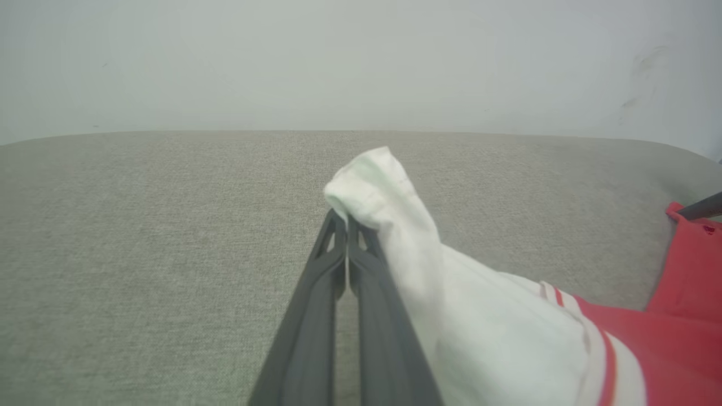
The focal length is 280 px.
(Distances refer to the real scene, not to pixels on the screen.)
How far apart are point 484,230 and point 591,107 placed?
62.7 centimetres

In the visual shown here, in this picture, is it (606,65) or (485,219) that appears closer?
(485,219)

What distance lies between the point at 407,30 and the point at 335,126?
209 mm

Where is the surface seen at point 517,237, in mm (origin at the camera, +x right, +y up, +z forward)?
(119, -34, 206)

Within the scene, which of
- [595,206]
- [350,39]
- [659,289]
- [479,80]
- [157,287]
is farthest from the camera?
[479,80]

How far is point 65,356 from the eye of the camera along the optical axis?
0.119m

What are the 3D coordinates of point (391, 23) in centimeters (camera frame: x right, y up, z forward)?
(5.2, 28.2, 46.0)

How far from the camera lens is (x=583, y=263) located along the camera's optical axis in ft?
0.623

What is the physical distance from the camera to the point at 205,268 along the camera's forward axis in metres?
0.165

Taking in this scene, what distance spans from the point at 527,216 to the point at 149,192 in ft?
1.018

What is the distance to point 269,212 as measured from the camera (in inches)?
8.27

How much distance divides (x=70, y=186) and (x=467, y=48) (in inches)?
22.85

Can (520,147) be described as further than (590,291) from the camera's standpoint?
Yes

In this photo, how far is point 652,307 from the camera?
0.165 meters

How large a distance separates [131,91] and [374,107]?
43.1cm

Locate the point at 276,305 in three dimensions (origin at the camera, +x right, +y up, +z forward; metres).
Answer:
(-0.046, -0.062, 0.150)

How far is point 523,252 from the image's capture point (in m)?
0.194

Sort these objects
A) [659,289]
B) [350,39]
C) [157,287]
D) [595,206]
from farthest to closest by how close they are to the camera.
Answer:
[350,39] > [595,206] > [659,289] > [157,287]

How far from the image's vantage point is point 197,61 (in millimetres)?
452

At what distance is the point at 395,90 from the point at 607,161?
344mm

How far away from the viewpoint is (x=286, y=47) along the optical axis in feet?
1.505

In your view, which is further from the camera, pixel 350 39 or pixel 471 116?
pixel 471 116

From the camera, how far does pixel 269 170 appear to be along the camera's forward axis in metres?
0.262
